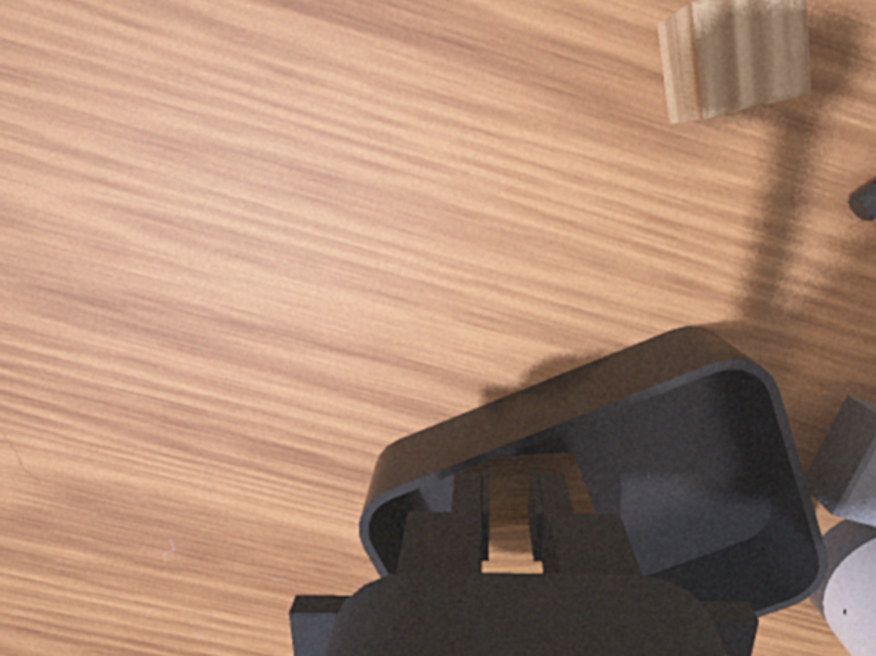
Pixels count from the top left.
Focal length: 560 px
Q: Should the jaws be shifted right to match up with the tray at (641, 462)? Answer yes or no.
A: Yes.
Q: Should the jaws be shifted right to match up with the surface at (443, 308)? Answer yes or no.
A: No.
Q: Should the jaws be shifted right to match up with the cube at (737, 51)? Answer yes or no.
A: Yes.
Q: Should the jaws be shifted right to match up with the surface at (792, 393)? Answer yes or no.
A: Yes.
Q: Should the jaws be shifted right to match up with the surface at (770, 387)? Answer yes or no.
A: Yes.
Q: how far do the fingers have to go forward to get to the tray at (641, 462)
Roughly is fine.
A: 5 centimetres.
